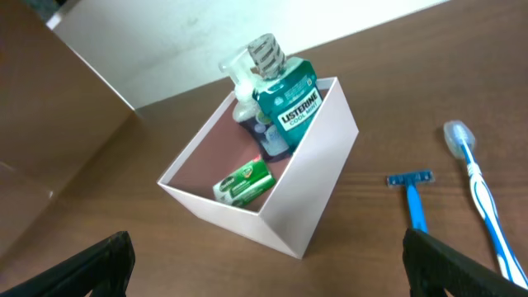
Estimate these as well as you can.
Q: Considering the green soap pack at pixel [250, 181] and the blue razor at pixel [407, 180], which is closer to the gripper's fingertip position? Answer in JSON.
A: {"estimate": "blue razor"}
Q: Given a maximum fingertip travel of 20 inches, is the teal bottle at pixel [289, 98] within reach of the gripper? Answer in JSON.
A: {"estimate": true}
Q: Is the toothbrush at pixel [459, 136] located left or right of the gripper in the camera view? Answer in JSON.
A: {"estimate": "right"}
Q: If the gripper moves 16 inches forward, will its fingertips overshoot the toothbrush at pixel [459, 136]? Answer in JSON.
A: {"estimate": true}
